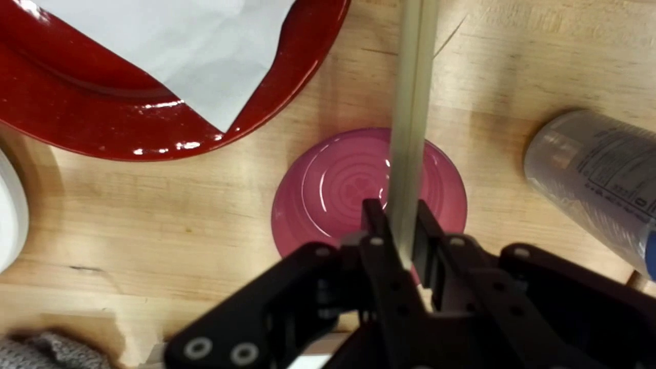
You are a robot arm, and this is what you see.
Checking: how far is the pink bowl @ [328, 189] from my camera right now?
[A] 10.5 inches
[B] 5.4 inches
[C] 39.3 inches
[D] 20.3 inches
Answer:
A
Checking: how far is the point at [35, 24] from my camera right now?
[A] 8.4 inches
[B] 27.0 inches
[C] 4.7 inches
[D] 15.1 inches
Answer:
A
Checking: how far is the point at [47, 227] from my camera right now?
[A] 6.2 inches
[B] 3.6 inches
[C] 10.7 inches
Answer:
C
